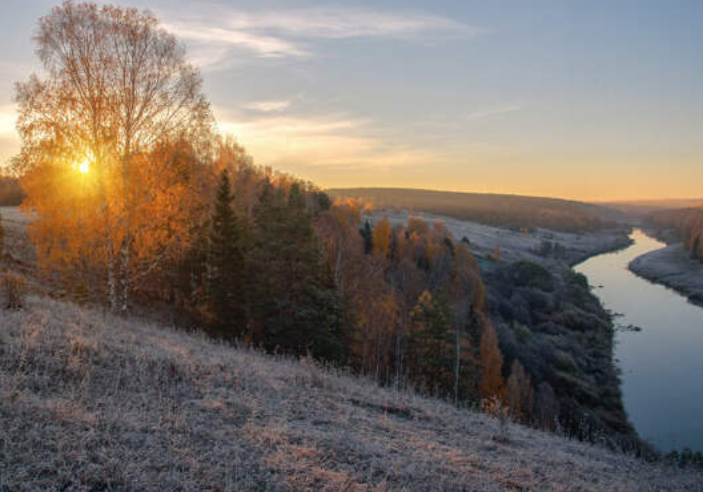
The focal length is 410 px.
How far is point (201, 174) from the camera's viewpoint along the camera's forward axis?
46.4ft

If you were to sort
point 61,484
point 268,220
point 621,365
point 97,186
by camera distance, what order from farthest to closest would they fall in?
point 621,365 → point 268,220 → point 97,186 → point 61,484

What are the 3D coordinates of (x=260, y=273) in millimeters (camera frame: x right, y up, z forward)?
(-4658, -1385, 20664)

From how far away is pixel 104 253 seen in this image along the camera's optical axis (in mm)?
12899

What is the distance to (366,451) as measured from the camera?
5.05m

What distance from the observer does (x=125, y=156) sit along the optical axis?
40.7 feet

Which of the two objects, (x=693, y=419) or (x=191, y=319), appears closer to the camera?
(x=191, y=319)

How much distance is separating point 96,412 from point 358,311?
22.5 m

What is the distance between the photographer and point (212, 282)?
803 inches

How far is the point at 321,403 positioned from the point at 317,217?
25328 mm

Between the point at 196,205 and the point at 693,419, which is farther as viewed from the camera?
the point at 693,419

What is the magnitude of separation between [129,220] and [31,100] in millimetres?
4185

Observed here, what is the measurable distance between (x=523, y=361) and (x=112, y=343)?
40.0 metres

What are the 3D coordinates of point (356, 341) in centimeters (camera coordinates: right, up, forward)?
(22, -518, 2239)

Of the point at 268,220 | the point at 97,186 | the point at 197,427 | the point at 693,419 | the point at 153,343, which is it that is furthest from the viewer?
the point at 693,419

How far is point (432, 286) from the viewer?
4847 cm

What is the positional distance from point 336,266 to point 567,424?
2236cm

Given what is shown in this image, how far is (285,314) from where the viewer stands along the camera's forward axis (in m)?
18.8

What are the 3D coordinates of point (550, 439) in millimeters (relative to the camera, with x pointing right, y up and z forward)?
(3988, -3893, 8453)

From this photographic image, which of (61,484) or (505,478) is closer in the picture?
(61,484)

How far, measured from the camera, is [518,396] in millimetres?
29381

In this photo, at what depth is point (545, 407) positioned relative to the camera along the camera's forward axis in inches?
1193

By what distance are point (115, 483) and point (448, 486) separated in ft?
10.9
